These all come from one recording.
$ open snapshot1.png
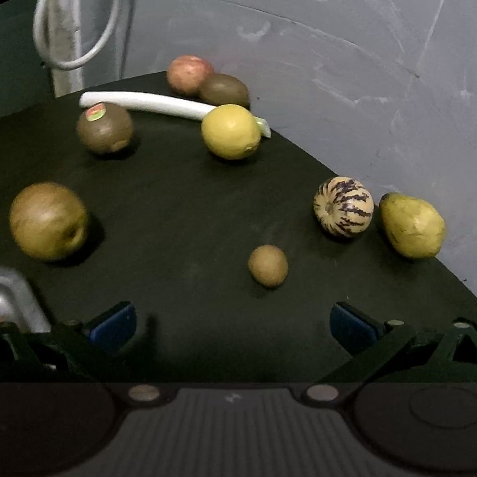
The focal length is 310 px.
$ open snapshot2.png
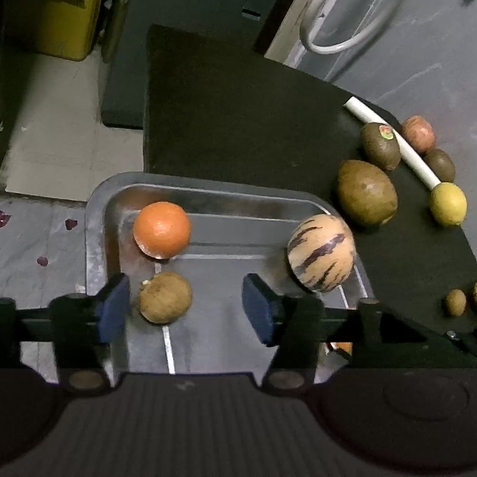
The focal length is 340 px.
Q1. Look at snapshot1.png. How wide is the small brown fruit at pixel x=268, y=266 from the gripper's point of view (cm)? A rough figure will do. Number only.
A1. 3

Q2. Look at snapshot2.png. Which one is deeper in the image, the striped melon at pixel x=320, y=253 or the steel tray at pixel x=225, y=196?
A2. steel tray

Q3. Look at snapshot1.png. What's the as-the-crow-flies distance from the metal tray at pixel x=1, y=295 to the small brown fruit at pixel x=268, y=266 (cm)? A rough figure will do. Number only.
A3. 19

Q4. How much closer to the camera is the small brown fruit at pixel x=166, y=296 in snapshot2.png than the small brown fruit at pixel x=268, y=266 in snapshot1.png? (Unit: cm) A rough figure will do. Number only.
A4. 3

